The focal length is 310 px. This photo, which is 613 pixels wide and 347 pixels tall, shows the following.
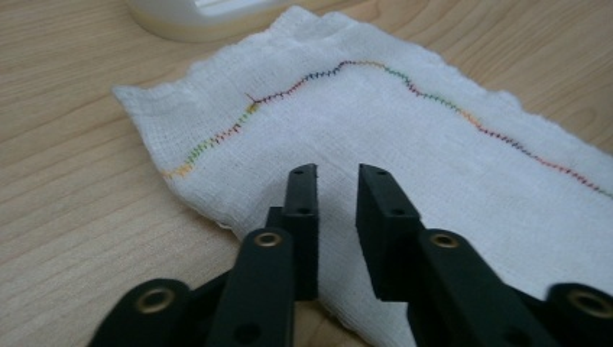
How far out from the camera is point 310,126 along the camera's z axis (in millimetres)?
121

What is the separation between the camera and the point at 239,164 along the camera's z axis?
103 mm

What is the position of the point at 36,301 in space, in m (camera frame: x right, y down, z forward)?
(-0.080, 0.038, 0.092)

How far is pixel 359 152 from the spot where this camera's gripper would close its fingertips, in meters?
0.02

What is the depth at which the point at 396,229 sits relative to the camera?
0.07 meters

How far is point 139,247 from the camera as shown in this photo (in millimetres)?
104

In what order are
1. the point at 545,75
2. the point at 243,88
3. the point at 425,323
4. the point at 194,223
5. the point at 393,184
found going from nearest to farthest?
the point at 425,323
the point at 393,184
the point at 194,223
the point at 243,88
the point at 545,75

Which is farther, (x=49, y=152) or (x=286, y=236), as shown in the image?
(x=49, y=152)

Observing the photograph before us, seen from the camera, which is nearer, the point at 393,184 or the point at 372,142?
the point at 393,184

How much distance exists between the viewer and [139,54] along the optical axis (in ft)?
0.48

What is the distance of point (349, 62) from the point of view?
0.514 ft

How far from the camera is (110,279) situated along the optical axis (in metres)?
0.10

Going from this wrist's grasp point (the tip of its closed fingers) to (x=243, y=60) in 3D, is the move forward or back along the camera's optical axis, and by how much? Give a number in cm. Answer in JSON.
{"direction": "forward", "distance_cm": 3.1}

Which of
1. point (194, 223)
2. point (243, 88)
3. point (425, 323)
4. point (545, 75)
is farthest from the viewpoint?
point (545, 75)

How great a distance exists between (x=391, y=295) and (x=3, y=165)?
137mm

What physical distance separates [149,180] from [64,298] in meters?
0.04

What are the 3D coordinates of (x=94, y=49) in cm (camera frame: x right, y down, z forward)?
(-9.9, -5.8, 14.5)

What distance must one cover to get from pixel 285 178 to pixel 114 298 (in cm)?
6.4

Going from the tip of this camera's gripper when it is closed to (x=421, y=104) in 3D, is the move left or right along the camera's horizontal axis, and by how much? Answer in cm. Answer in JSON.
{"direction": "right", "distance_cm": 4.3}

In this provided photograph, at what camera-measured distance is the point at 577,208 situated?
0.13m

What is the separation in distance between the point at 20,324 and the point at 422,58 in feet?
0.64

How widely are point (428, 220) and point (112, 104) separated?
0.435ft

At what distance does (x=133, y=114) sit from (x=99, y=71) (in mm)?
58

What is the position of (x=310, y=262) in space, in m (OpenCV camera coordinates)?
(0.001, 0.021, 0.075)

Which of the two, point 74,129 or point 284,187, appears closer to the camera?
point 284,187

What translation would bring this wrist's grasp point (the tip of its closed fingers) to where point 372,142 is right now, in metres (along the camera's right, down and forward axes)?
(0.015, -0.020, 0.007)

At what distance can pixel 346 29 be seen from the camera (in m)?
0.17
